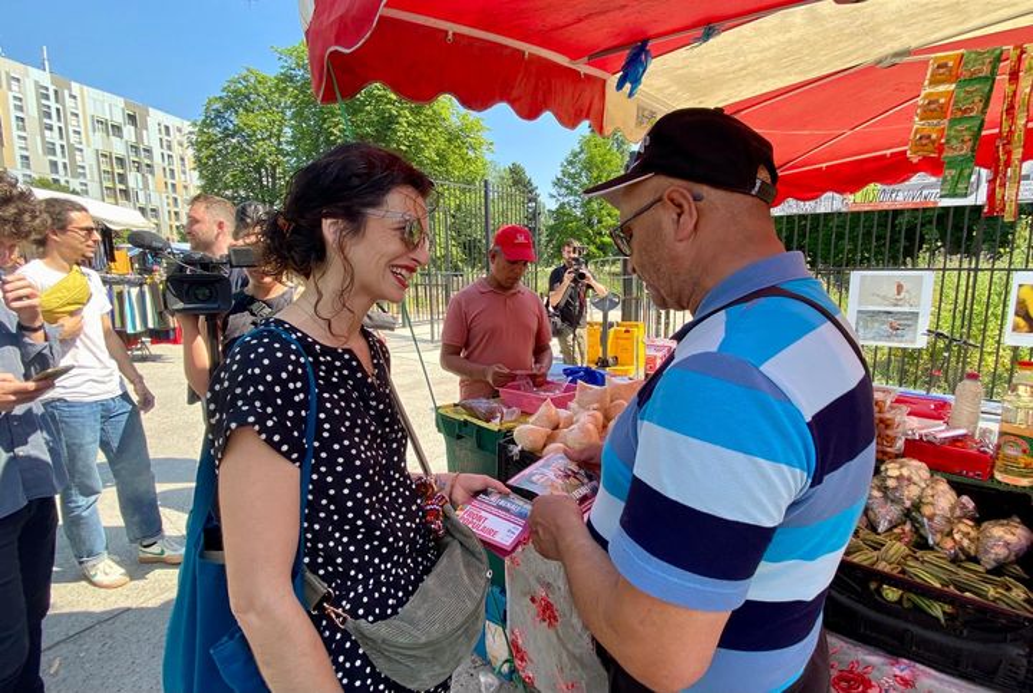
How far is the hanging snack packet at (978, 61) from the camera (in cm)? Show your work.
Edges: (961, 62), (1000, 62)
Actual span: about 18.3 cm
Span in the image = 1000 - 961 = 39 px
Focal length: about 520 px
Distance from the camera = focal length * actual span / span in the image = 520 * 18.3 / 39 = 244.0 cm
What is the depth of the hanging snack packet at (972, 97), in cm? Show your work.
Edges: (950, 117), (994, 77)
Actual span: about 27.6 cm
Span in the image = sqrt((994 - 950)^2 + (117 - 77)^2) = 59 px
Distance from the camera = focal length * actual span / span in the image = 520 * 27.6 / 59 = 243.3 cm
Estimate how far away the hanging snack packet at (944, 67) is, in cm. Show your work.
Edges: (926, 71), (959, 71)
Actual span: about 15.8 cm
Span in the image = 959 - 926 = 33 px
Distance from the camera = focal length * actual span / span in the image = 520 * 15.8 / 33 = 249.0 cm
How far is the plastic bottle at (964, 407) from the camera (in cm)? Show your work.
Edges: (974, 371), (962, 430)
Actual span: about 26.9 cm
Span in the image = sqrt((974 - 962)^2 + (430 - 371)^2) = 60 px
Distance from the camera = focal length * actual span / span in the image = 520 * 26.9 / 60 = 233.1 cm
